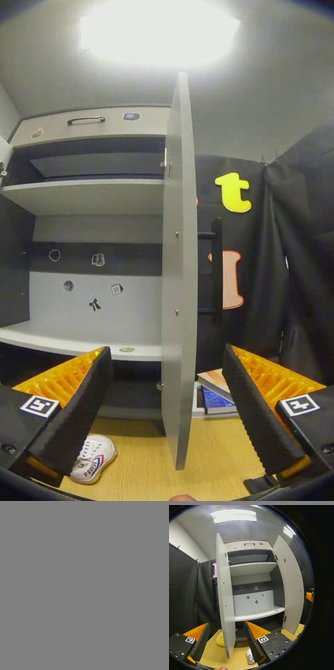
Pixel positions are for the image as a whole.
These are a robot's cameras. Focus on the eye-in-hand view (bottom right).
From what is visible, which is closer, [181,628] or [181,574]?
[181,628]

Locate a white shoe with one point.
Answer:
(249, 656)

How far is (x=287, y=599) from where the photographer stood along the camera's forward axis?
1.878 ft

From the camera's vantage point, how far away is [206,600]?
107.6 cm

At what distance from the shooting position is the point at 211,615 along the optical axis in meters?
1.03

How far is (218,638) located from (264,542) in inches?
46.92

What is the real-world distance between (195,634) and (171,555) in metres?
1.40

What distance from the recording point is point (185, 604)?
0.77 meters

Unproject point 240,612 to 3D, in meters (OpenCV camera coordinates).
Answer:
(-0.099, 0.295, 0.715)

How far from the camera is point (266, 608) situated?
75.1 cm

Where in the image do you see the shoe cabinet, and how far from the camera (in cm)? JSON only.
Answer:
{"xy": [254, 573], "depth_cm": 81.1}

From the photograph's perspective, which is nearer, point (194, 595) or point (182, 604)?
point (182, 604)

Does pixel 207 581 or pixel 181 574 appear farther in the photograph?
pixel 207 581

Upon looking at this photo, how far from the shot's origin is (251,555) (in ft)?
2.32

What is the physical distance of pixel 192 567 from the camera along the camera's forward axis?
1.08 meters

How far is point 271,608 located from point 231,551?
28.84 inches

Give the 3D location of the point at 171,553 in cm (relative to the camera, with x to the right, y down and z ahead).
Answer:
(-119.6, -69.8, 51.0)

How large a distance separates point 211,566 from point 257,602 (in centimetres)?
117.6

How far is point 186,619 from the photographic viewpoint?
0.70 metres
